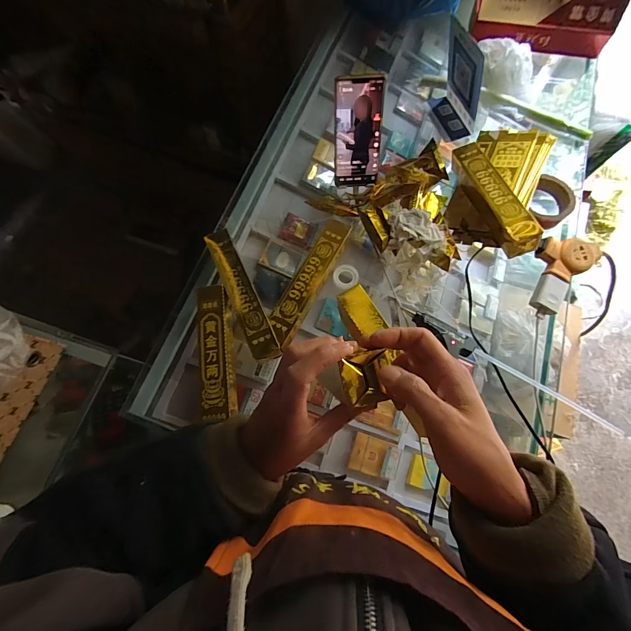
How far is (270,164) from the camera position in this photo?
2.068ft

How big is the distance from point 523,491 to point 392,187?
1.618 ft

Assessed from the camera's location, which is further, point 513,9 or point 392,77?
point 392,77

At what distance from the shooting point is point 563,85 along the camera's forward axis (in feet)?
2.697

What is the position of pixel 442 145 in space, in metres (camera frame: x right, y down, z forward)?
(0.302, -0.404, 0.760)

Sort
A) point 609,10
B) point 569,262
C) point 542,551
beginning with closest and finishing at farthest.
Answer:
point 542,551 → point 569,262 → point 609,10

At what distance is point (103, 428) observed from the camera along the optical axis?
691 mm

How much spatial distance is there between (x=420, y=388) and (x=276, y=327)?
0.916 feet

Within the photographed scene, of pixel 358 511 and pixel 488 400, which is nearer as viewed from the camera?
pixel 358 511

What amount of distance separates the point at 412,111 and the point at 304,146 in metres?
0.306

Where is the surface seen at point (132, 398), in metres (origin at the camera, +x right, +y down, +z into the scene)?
(-0.283, 0.128, 0.494)

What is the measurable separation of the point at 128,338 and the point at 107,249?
484 mm

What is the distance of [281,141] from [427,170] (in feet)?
0.965

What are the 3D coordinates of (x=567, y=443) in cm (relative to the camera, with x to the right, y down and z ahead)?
(98.1, 49.8, 124.4)

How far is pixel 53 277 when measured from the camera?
1.449 metres

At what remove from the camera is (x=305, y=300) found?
0.487 meters

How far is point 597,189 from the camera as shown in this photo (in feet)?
4.214

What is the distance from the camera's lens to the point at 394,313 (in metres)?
0.518

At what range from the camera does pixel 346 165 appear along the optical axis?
53.0cm

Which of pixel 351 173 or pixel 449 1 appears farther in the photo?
pixel 449 1

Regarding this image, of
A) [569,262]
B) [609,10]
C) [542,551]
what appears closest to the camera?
[542,551]

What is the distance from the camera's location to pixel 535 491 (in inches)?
8.91

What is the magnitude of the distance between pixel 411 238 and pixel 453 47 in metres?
0.333
